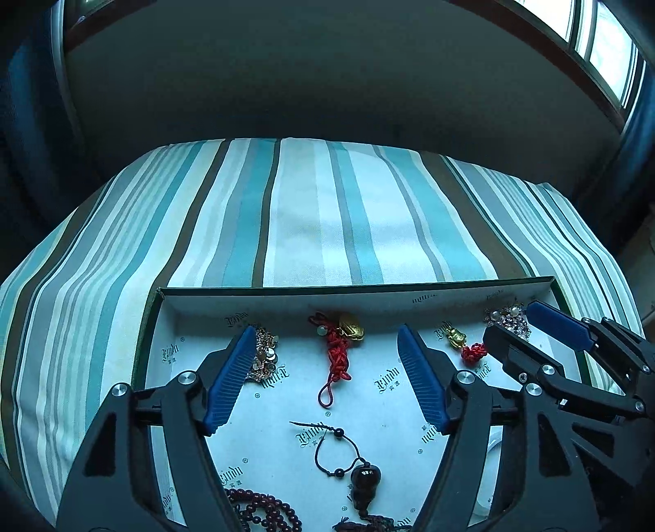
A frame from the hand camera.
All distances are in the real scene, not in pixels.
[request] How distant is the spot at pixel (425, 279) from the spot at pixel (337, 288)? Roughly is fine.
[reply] About 9 centimetres
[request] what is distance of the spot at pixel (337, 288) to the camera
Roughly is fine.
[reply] About 15 centimetres
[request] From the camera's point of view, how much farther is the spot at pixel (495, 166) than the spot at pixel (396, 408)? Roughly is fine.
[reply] About 49 centimetres
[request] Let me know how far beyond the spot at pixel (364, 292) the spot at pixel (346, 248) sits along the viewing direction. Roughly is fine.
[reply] About 6 centimetres
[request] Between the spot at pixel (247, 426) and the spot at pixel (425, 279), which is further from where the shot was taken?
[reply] The spot at pixel (425, 279)
